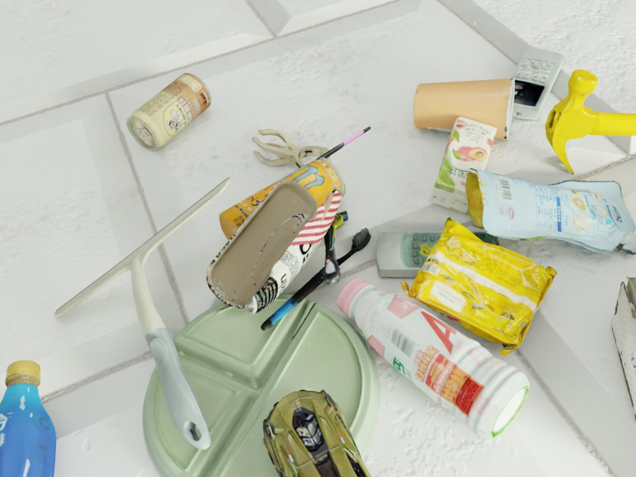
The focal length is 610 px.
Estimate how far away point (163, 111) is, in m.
0.82
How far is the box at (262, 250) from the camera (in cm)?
62.9
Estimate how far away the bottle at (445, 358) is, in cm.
57.3
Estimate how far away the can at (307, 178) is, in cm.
71.1
